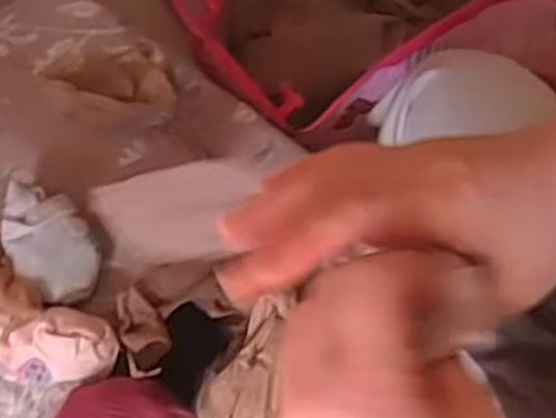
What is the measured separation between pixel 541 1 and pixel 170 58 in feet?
0.917

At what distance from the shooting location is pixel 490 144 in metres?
0.341

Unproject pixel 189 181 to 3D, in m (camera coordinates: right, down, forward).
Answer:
(-0.047, -0.014, 0.433)

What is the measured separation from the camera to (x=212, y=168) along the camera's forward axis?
41.8cm

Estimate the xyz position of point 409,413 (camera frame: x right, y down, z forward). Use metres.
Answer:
(0.040, 0.062, 0.254)

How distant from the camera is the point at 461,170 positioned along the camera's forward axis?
0.317m

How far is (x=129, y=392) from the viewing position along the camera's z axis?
472 millimetres

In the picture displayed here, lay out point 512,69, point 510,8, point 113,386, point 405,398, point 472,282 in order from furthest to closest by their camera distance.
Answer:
1. point 510,8
2. point 512,69
3. point 113,386
4. point 472,282
5. point 405,398

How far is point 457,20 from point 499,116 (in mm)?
93

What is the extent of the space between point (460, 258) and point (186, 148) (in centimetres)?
33.1

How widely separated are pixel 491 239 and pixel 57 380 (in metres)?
0.318

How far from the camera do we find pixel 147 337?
0.524 m

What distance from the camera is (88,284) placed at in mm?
532

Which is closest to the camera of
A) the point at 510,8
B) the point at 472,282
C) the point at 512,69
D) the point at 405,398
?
the point at 405,398

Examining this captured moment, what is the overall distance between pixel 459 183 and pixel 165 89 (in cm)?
35.0

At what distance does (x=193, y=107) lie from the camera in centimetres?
62.3

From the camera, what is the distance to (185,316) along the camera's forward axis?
0.528 metres

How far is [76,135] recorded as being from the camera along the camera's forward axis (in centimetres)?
59.8

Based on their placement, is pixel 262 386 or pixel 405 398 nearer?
pixel 405 398

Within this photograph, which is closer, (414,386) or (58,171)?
(414,386)

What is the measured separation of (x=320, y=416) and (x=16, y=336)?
0.309 meters

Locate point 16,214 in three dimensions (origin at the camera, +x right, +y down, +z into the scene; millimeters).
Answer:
(-172, 4, 534)
